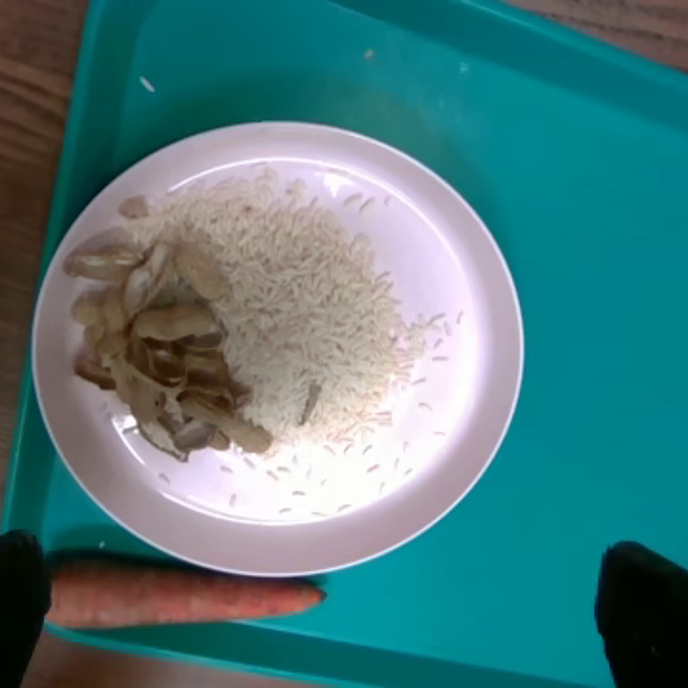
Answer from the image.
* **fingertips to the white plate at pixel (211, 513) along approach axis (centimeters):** 14.4
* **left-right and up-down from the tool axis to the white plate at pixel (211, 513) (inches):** left by 2.0, down by 4.6
